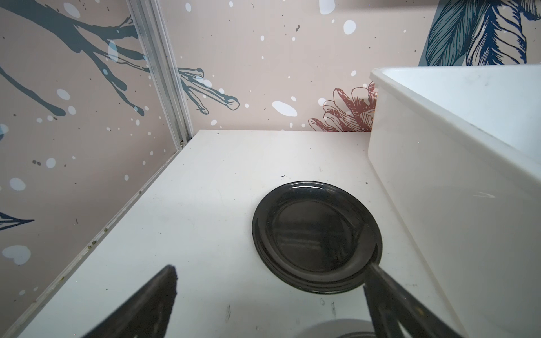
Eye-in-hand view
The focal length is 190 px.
sideways move needed to align with the black plate near <316, 237>? Give it in cm. Return JSON. Use signs: + is right.
Answer: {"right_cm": 6.0}
20 cm forward along the gripper axis — would that still leave it short of the black plate near <316, 237>? Return JSON.
Answer: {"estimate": false}
